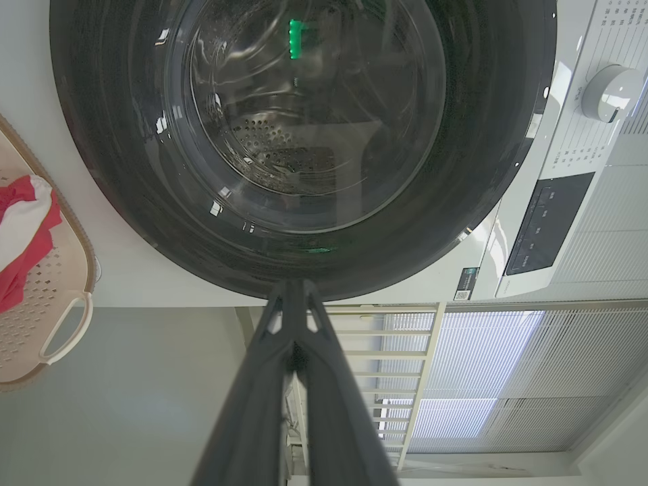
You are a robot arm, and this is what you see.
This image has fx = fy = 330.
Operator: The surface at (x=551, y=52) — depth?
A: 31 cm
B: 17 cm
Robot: A
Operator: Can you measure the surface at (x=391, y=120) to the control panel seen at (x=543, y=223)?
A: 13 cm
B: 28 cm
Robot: B
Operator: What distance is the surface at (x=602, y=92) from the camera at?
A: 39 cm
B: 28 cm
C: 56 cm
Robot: A
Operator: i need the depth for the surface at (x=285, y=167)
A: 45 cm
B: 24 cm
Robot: A
